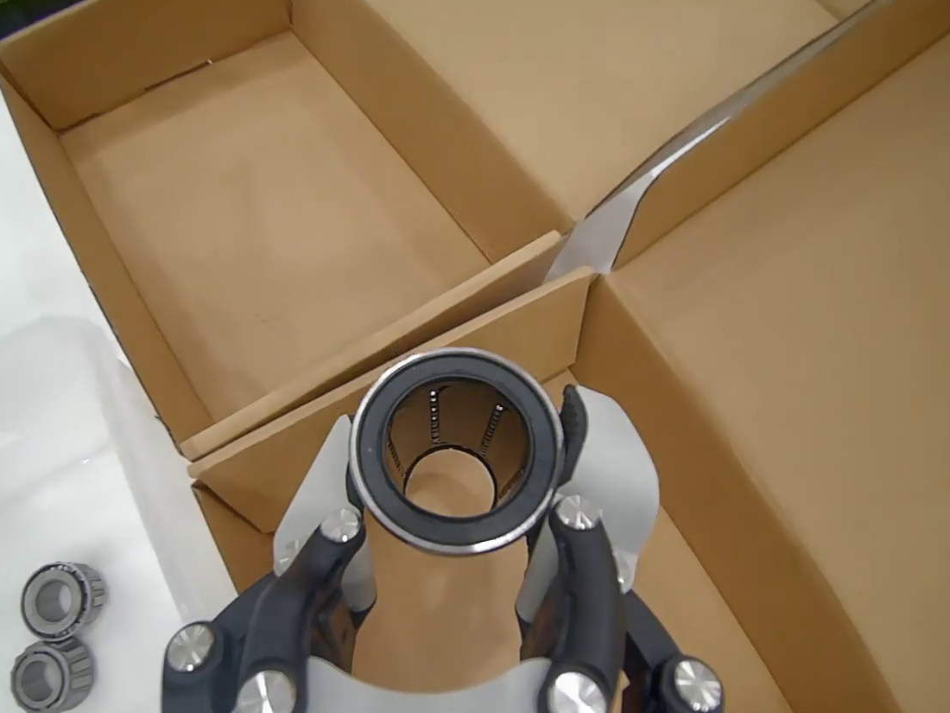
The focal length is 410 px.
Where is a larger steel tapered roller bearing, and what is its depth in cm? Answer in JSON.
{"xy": [464, 399], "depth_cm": 11.0}
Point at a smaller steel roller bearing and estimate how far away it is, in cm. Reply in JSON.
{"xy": [64, 596], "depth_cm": 20.1}
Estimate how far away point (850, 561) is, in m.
0.156
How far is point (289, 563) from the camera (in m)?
0.082
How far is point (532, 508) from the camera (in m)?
0.092
